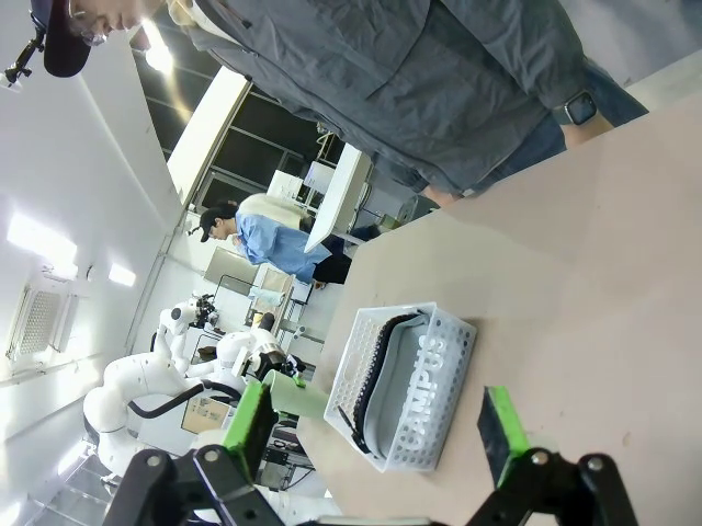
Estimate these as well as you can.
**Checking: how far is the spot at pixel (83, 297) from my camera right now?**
139.9 inches or so.

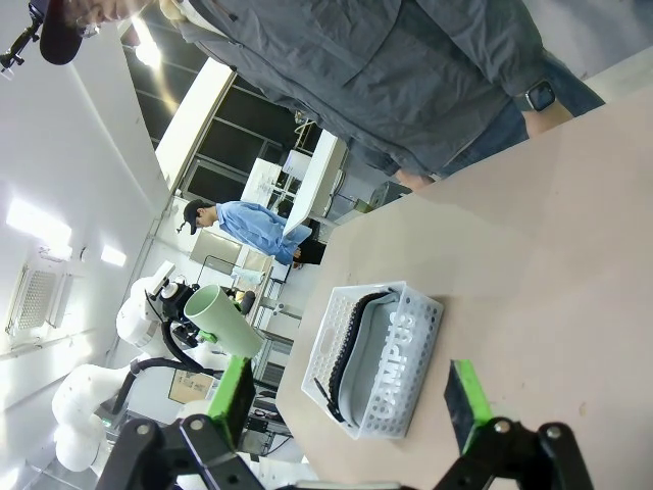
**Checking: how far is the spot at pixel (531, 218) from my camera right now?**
15.0 inches or so.

